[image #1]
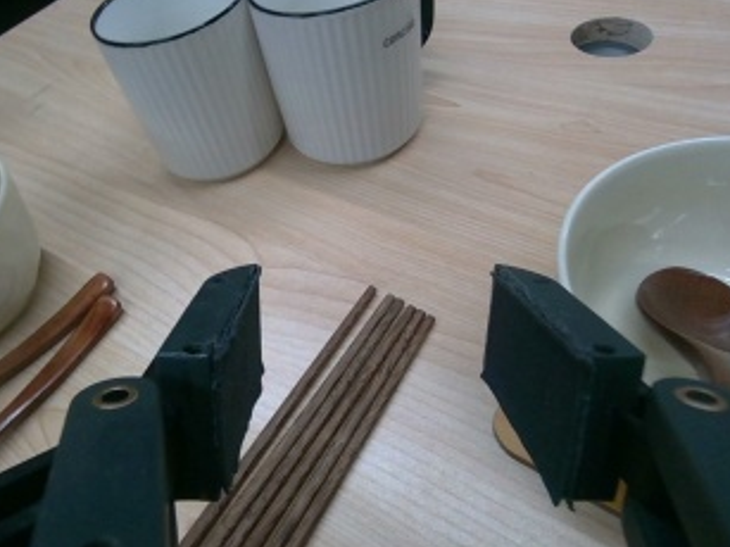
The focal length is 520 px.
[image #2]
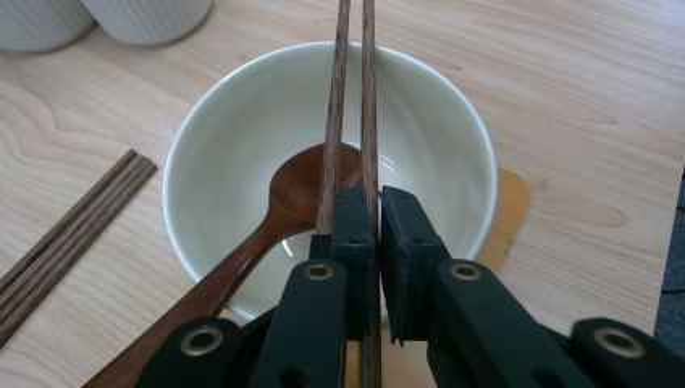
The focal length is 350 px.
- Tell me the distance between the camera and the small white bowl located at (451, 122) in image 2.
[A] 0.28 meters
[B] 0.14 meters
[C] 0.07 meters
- [B]
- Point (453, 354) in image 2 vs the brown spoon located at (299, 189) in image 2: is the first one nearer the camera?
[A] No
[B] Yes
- [B]
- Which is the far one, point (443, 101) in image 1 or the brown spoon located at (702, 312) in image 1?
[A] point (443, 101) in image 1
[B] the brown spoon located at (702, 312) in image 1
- [A]
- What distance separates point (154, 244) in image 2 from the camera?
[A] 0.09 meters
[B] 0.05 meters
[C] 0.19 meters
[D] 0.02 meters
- [C]
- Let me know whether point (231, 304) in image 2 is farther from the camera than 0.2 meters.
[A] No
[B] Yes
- [A]
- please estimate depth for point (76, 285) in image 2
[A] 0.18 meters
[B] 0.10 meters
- [A]
